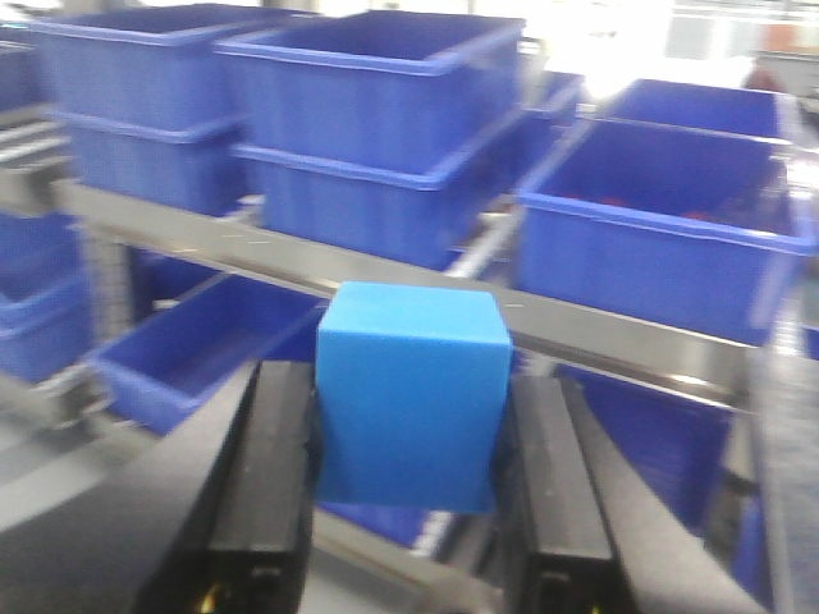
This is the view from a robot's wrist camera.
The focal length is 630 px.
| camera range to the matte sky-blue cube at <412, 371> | 10.7 centimetres |
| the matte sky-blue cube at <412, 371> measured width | 3.2 centimetres |
